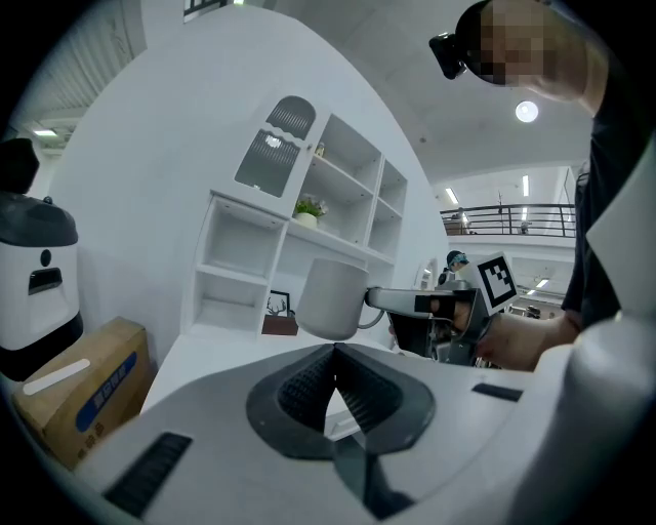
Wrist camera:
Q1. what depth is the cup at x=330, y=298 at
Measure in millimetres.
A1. 183 mm

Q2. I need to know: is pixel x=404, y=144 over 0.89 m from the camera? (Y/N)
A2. Y

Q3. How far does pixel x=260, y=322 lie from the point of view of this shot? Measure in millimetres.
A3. 542 mm

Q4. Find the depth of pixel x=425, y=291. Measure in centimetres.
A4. 16.4 cm

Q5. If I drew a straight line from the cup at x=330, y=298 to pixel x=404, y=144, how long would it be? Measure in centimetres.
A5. 195.4 cm

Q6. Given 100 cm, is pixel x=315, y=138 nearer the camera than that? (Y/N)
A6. Y

